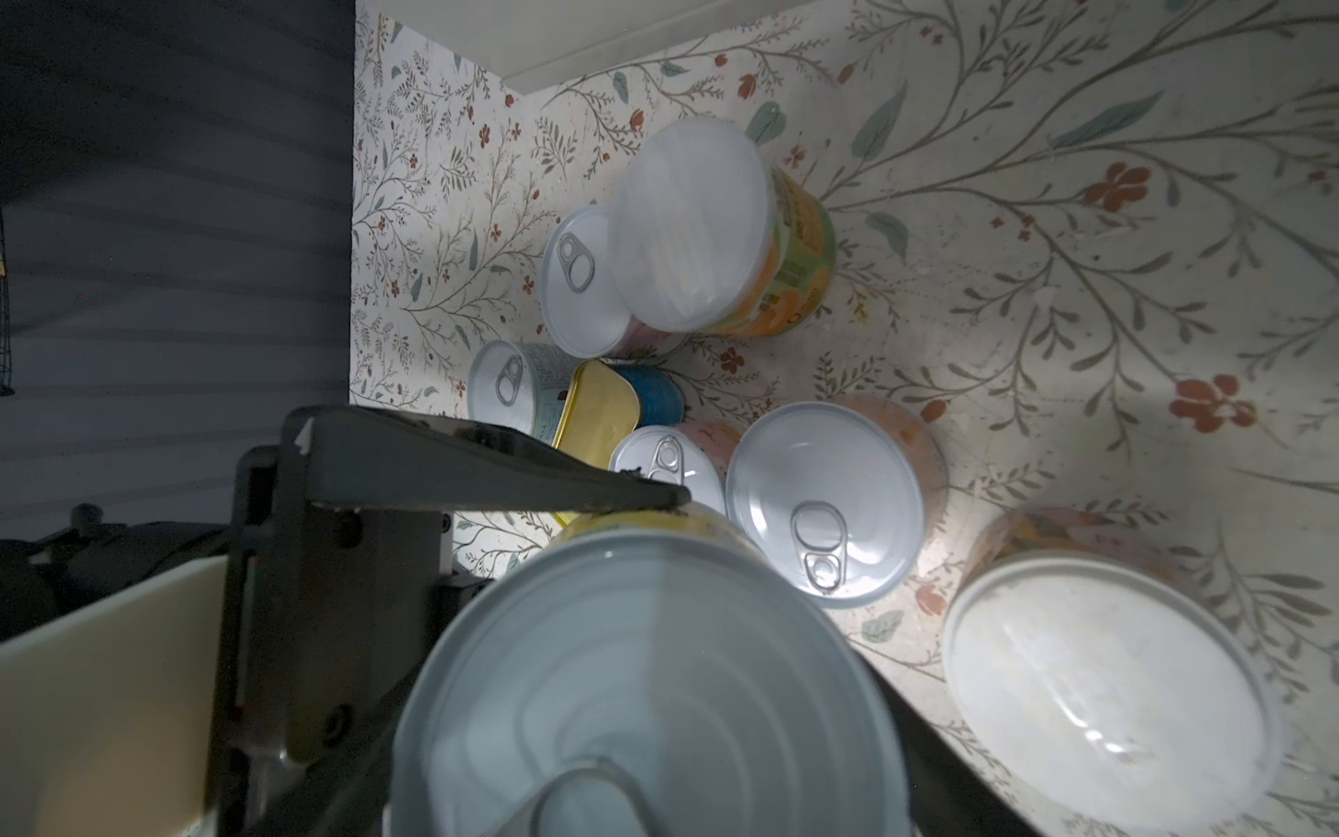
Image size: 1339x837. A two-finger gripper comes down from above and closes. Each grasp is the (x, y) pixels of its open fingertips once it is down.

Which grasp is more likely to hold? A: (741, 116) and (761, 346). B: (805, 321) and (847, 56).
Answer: A

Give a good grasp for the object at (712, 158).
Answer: [[679, 345], [758, 126]]

